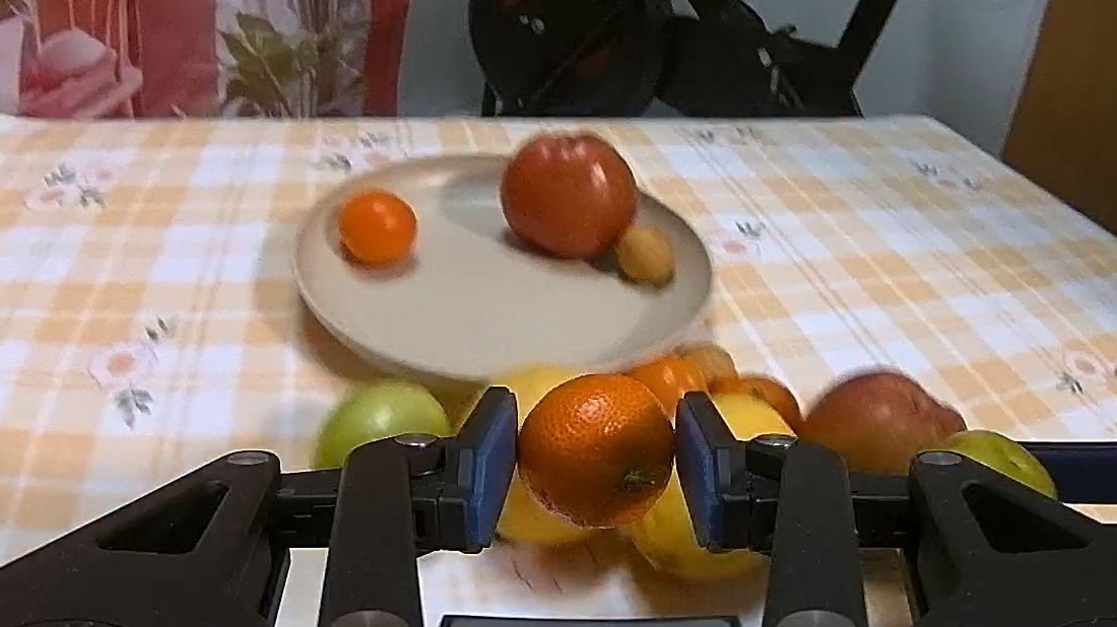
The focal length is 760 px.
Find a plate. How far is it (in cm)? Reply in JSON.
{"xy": [480, 307], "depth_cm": 34.2}
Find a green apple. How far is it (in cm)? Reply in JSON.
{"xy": [390, 408], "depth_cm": 22.5}
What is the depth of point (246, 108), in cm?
84.9
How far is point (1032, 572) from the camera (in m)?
0.06
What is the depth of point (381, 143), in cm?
49.3
